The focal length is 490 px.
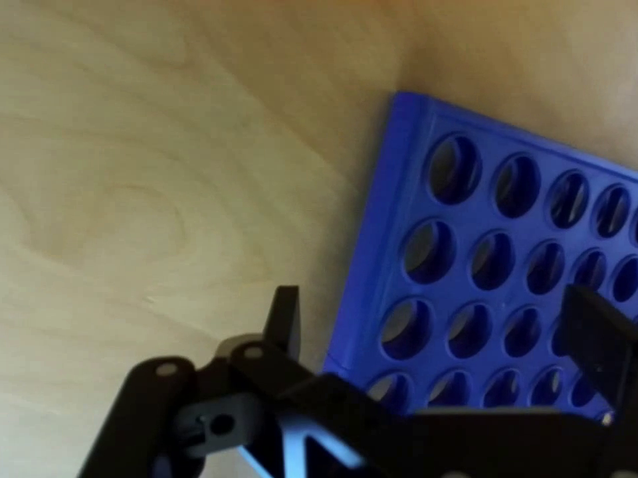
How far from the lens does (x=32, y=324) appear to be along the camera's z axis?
15.2 cm

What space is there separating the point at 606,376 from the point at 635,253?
14.4 cm

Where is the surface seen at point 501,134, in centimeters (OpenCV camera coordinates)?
(6.8, -3.9, 17.9)

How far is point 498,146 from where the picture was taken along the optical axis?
181mm

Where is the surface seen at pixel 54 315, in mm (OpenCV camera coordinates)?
(-81, 23, 154)

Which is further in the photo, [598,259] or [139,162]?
[598,259]

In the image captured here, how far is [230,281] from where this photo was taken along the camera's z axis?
6.87 inches

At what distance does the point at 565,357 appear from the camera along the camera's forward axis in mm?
247

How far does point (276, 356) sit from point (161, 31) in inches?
3.51

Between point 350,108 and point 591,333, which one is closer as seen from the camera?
point 591,333

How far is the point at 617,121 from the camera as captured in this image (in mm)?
219

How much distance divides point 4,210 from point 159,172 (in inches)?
1.60

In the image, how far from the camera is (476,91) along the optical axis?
17.9 centimetres

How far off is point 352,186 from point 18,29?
10.6 centimetres

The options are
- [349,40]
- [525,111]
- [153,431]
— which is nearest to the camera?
[153,431]

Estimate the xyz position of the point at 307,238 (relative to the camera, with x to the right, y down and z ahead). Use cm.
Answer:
(-0.4, 0.0, 17.9)

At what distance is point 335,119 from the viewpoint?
0.162m

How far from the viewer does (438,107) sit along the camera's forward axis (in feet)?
0.533

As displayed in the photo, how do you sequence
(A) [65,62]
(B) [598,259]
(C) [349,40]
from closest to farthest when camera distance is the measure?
(A) [65,62]
(C) [349,40]
(B) [598,259]

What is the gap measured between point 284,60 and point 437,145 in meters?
0.060

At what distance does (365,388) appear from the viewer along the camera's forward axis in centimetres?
19.2

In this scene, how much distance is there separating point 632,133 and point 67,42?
0.235 m

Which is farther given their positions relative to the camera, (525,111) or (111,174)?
(525,111)
